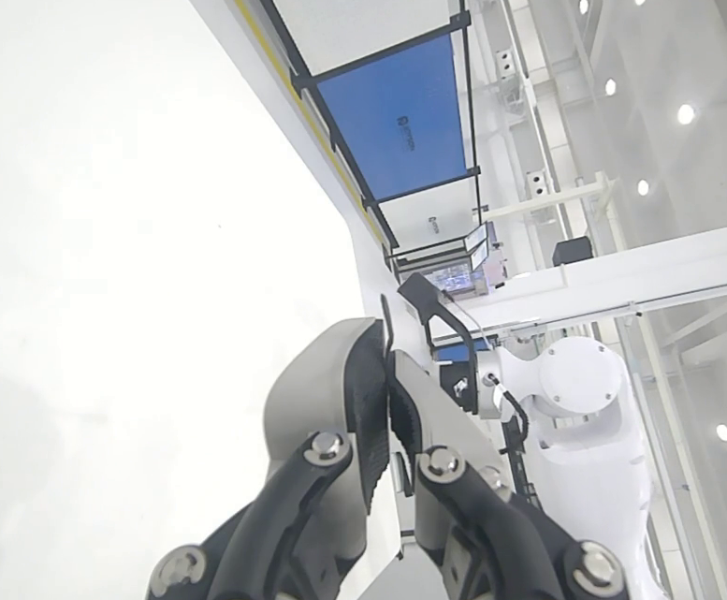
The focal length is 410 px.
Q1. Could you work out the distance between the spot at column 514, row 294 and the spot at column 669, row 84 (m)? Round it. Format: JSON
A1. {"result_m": 2.2}

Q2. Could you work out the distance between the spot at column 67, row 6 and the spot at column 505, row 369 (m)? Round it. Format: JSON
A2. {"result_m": 0.4}

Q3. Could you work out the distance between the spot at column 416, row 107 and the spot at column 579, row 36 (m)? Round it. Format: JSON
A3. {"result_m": 3.5}

